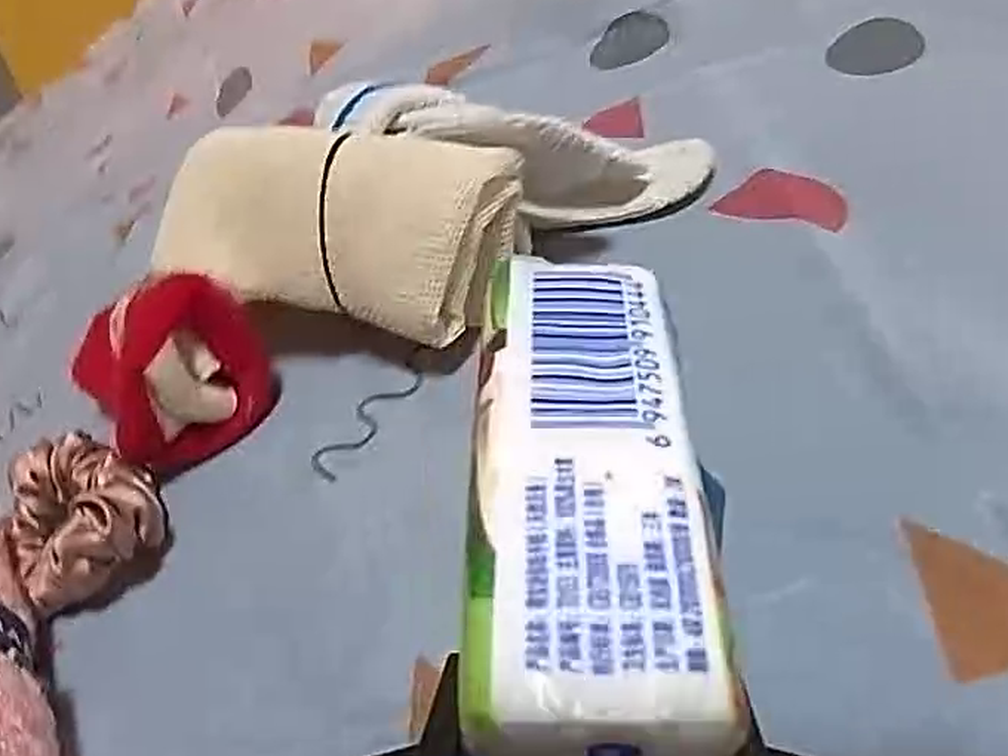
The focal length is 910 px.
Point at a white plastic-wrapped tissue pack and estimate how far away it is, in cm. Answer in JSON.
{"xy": [595, 531], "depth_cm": 8.9}
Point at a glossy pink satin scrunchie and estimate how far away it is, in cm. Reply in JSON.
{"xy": [83, 516], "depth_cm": 20.3}
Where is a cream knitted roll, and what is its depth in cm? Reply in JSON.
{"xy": [343, 227], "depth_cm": 20.7}
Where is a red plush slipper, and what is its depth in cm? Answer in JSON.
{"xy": [180, 368], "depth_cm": 20.9}
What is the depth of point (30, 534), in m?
0.215
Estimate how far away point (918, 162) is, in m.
0.205
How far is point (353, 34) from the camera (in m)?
0.403
